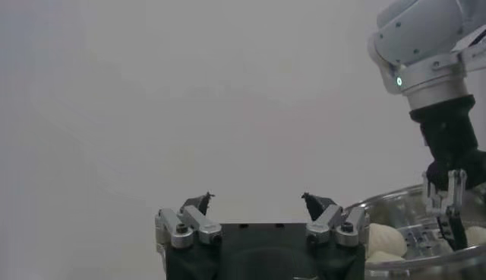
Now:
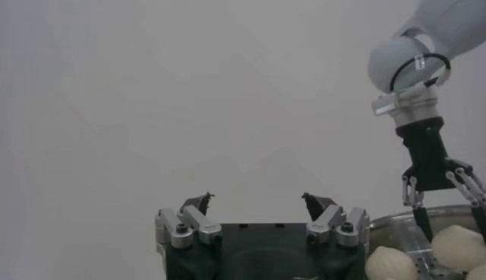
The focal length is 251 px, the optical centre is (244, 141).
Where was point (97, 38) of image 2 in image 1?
[87, 32]
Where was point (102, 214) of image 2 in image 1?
[102, 207]
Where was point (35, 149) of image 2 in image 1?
[31, 146]
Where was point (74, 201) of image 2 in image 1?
[73, 195]
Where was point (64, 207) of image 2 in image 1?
[64, 201]
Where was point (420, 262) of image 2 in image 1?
[409, 237]
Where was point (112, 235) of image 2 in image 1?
[113, 227]
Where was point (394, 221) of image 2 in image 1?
[385, 199]
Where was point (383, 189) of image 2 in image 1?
[376, 171]
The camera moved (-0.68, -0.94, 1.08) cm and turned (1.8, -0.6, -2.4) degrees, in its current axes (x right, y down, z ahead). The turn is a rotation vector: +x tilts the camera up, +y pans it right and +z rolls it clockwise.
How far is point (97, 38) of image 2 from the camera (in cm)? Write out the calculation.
Same point in image 1: (87, 32)
Lens distortion: small
Corrected for the turn = (87, 32) rotated by (-1.8, 0.6, 2.4) degrees = (97, 36)
Disparity in y = 36 − 38 = -2 px, too small to triangulate
Estimated depth ≈ 65.9 cm
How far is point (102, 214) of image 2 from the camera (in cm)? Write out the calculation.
Same point in image 1: (102, 207)
Lens distortion: small
Corrected for the turn = (102, 207) rotated by (-1.8, 0.6, 2.4) degrees = (101, 209)
Disparity in y = 209 − 214 = -5 px, too small to triangulate
Estimated depth ≈ 62.2 cm
